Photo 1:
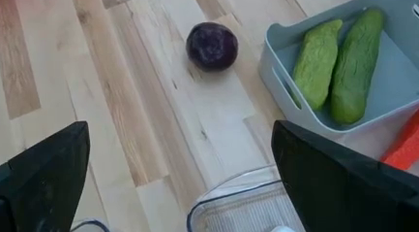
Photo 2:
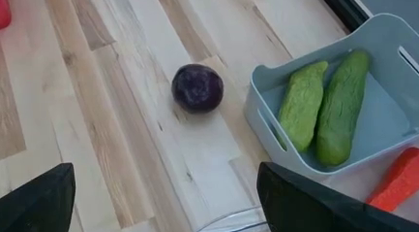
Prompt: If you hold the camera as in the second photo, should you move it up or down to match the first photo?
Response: down

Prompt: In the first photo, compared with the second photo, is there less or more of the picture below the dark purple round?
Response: more

